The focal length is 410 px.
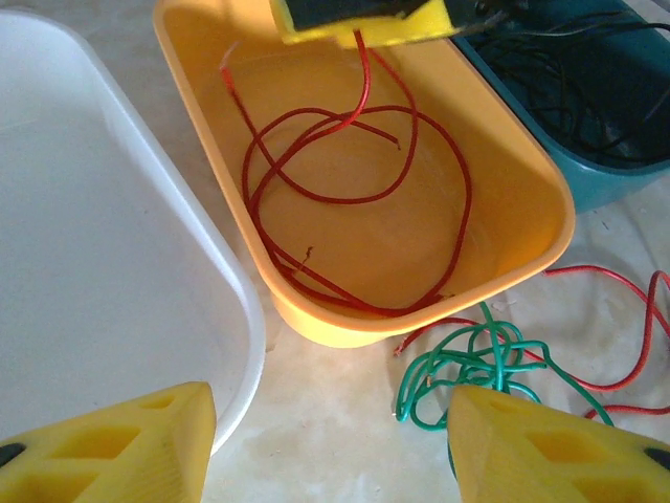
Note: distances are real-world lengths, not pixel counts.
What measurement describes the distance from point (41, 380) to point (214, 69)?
21.5cm

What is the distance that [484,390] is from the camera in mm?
86

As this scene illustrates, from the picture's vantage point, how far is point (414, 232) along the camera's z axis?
0.255m

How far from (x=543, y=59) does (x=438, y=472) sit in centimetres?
34.7

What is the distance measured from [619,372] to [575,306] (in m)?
0.043

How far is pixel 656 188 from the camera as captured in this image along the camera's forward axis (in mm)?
314

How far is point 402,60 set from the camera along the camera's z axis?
285 mm

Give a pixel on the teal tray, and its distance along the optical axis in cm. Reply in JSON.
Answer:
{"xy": [618, 183], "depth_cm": 22.3}

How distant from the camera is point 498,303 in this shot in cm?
24.4

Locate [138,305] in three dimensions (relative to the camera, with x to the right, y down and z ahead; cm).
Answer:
(-9.6, 2.6, 20.8)

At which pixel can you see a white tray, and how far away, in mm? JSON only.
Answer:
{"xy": [85, 263], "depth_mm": 214}

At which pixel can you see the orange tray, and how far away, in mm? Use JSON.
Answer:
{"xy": [419, 320], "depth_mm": 159}

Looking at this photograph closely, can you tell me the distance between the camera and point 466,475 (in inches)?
3.31

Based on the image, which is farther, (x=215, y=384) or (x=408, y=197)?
(x=408, y=197)

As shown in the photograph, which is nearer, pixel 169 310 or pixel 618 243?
pixel 169 310

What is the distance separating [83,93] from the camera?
0.235 meters

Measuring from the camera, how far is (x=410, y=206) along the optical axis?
0.866 ft

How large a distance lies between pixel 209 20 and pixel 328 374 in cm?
22.7

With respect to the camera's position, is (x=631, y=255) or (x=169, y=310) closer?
(x=169, y=310)

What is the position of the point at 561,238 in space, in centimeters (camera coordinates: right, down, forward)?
(10.8, -0.8, 18.9)

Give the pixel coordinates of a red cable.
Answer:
[345, 200]
